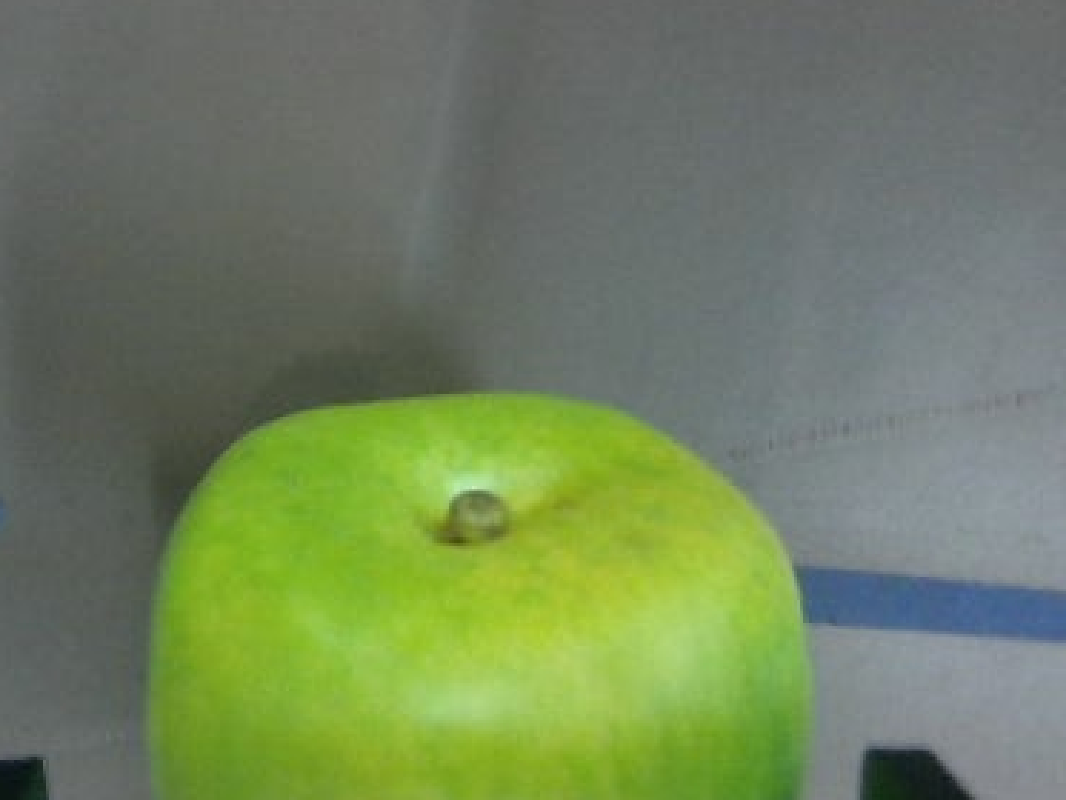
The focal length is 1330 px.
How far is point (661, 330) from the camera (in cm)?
20.1
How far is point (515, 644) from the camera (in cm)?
14.1
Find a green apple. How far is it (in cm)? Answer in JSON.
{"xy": [484, 667], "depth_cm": 14.0}
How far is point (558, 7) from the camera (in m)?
0.184
